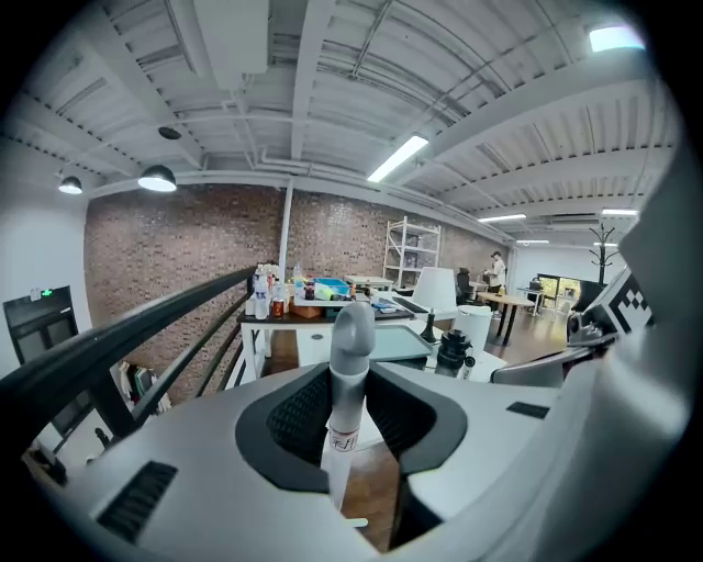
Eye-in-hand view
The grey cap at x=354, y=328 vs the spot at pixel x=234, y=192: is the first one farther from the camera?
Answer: nope
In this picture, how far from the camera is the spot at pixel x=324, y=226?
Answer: 3214 mm
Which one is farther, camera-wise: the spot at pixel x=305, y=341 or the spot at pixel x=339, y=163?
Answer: the spot at pixel x=339, y=163
